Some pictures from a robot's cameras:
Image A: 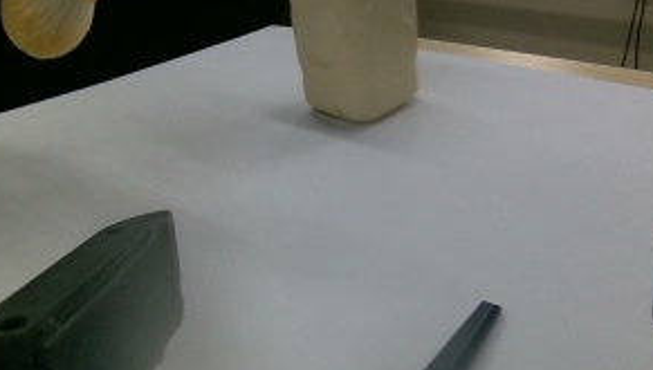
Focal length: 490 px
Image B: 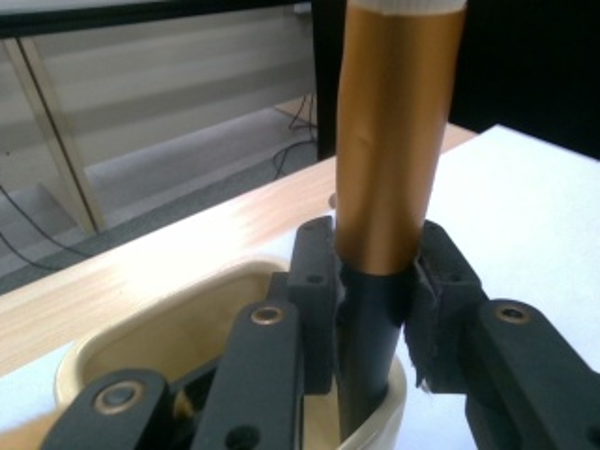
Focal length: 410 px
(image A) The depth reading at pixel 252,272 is 263mm.
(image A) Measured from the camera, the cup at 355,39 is 357mm away.
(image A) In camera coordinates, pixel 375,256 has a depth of 259mm.
